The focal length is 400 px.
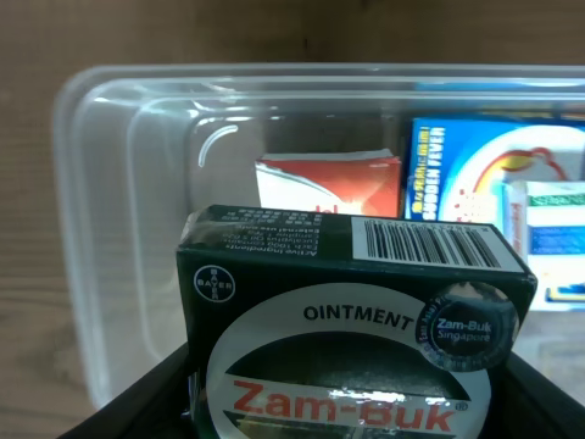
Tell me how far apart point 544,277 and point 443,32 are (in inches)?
5.47

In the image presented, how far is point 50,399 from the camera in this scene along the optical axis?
0.875 feet

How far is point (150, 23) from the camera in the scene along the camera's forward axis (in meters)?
0.22

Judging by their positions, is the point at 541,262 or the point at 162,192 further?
the point at 162,192

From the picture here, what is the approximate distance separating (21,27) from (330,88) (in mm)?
167

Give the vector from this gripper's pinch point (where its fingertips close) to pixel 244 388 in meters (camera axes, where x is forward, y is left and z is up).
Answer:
(-0.018, 0.017, 0.002)

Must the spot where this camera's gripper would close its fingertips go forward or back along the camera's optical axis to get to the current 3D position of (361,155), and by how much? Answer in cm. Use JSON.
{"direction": "forward", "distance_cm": 10.5}

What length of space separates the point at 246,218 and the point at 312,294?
2.2 cm

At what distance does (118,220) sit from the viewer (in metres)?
0.24

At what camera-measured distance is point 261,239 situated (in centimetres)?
7.3

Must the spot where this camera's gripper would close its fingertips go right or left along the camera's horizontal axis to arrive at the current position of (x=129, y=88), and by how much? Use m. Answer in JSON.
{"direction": "left", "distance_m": 0.060}

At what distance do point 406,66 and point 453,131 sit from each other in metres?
0.05

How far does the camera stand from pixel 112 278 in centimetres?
24.8

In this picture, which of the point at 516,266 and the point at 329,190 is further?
the point at 329,190

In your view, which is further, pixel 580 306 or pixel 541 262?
pixel 580 306

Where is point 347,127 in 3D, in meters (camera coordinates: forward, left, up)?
(0.221, -0.032, 0.052)

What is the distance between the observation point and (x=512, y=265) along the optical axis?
67 mm

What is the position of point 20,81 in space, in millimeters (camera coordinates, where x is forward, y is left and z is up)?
(228, 147, 75)

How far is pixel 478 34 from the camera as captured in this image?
20.8 centimetres

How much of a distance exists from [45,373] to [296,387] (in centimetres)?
25.3

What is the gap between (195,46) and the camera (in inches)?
8.62

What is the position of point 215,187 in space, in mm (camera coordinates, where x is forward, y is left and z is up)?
(233, 44, 19)

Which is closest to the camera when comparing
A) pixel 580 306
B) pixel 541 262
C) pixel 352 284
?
pixel 352 284

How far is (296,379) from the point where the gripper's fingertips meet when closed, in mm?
22

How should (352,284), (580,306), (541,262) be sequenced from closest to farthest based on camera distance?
(352,284) < (541,262) < (580,306)

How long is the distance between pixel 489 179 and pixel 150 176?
186 millimetres

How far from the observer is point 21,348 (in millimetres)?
260
